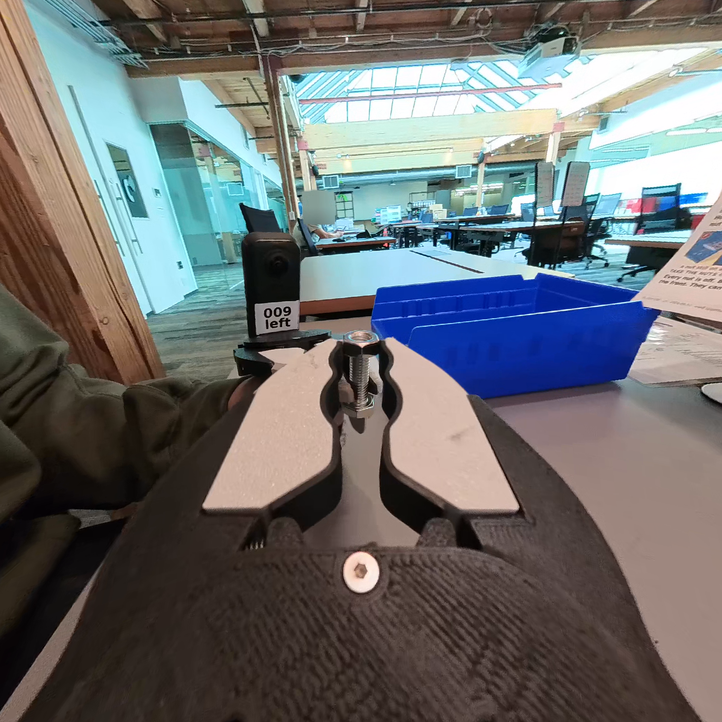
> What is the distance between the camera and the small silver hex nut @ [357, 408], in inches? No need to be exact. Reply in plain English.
From the lens, the small silver hex nut @ [357, 408] is about 6 in away.
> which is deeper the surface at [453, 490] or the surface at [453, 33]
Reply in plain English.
Out of the surface at [453, 490] and the surface at [453, 33], the one further from the camera is the surface at [453, 33].
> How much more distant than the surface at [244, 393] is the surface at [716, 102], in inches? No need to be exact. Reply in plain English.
Measured from the camera, the surface at [716, 102] sits behind the surface at [244, 393] by 168 in.
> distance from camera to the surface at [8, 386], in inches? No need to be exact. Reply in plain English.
The distance from the camera to the surface at [8, 386] is 10 in.
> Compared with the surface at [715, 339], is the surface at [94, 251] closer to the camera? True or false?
false
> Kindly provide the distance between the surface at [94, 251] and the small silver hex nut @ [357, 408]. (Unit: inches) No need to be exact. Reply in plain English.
The 3D distance between the surface at [94, 251] and the small silver hex nut @ [357, 408] comes to 31 in.
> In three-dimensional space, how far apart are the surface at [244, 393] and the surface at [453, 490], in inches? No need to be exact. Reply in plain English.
As the crow flies, the surface at [244, 393] to the surface at [453, 490] is 8 in.
